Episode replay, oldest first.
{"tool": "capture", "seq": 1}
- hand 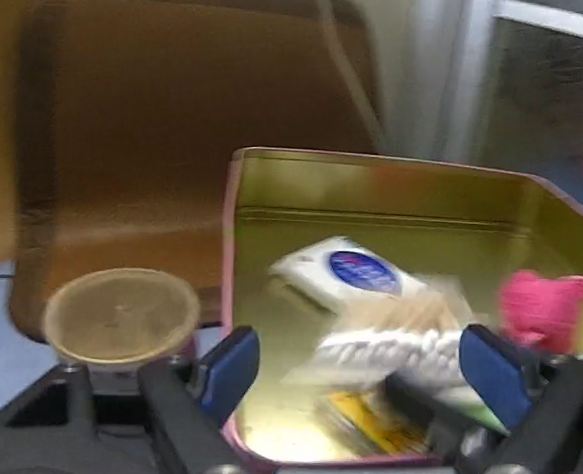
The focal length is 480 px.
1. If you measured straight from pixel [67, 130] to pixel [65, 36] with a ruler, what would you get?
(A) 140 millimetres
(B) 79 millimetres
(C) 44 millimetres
B
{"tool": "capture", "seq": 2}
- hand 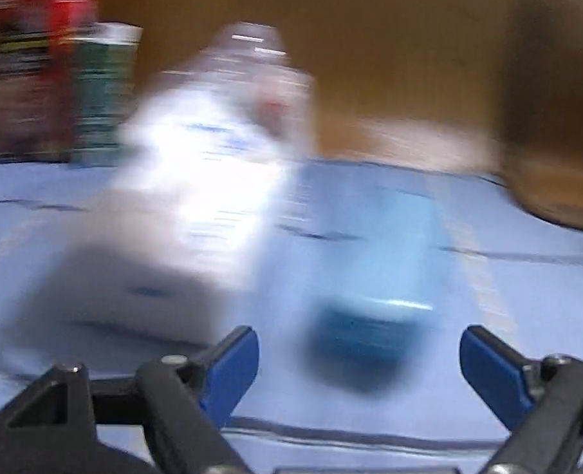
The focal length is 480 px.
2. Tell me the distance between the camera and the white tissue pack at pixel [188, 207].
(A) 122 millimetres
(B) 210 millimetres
B
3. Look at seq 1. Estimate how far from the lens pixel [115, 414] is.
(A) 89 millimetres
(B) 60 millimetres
A
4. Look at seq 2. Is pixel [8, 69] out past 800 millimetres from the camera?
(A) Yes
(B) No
B
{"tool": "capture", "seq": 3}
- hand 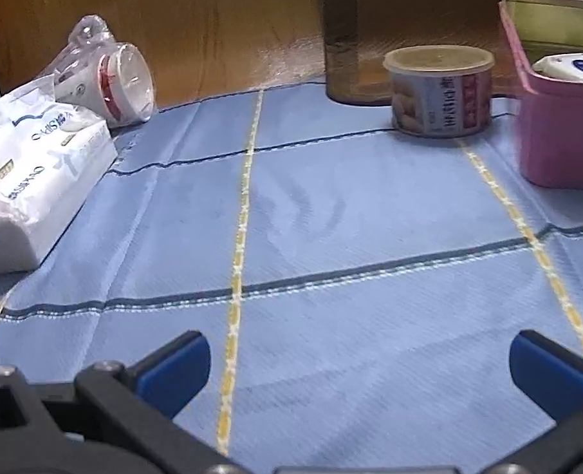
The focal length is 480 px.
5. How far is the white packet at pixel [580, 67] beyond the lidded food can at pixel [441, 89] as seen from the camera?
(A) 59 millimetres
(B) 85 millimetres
A
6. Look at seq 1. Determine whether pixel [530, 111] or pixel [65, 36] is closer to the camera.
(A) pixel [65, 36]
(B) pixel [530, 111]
A
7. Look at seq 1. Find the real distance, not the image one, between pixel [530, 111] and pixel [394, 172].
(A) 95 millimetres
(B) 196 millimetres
B
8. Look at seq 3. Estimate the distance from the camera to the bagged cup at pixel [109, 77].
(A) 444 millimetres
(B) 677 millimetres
A
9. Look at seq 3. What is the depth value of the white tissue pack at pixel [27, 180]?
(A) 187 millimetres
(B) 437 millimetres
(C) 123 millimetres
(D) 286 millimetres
D
